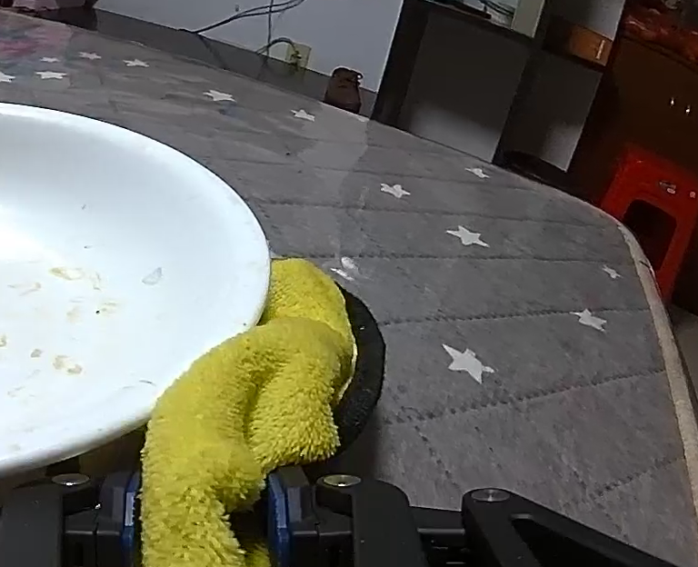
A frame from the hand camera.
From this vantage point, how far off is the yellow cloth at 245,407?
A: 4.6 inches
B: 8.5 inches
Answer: A
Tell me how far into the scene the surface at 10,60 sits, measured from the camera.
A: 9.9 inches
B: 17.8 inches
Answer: B
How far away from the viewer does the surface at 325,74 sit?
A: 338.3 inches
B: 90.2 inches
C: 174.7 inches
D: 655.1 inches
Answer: B
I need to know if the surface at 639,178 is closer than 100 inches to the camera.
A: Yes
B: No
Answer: A
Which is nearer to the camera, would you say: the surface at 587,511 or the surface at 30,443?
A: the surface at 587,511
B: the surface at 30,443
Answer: B
